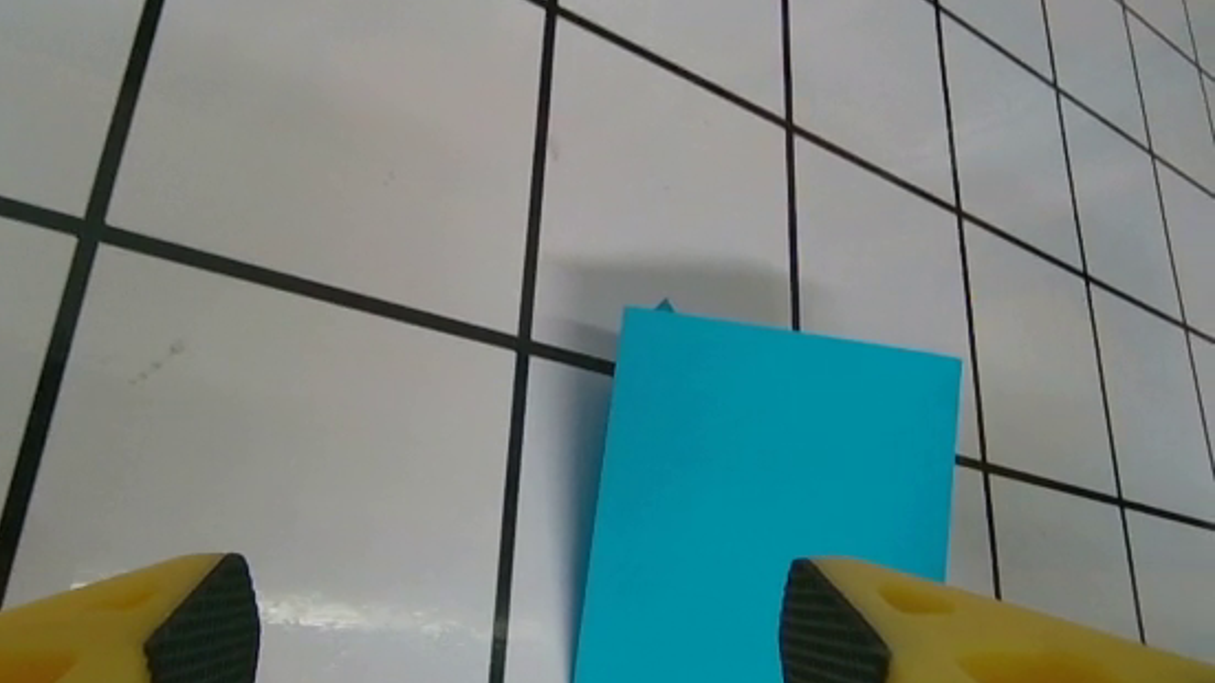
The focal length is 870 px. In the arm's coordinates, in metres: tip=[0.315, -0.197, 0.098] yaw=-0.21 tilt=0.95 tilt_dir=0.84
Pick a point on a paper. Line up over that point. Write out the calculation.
Paper: at (764, 547)
Spot straight below the gripper: (245, 585)
Gap right in the image ~ 0.115 m
Gap up in the image ~ 0.008 m
Image right, in the arm's axes = (cos(yaw), sin(yaw)) = (cos(-0.21), sin(-0.21)) = (0.978, -0.208)
Image up, in the arm's axes = (-sin(yaw), cos(yaw)) = (0.208, 0.978)
Move = gap right * image right + gap up * image up = 0.115 * (0.978, -0.208) + 0.008 * (0.208, 0.978) = (0.114, -0.016) m
New position = tip + move = (0.315, -0.197) + (0.114, -0.016) = (0.429, -0.213) m
Distance to move = sqrt(0.114**2 + (-0.016)**2) = 0.115 m
Lined up before moving (within 0.02 m)? 0.115 >= 0.02, so no
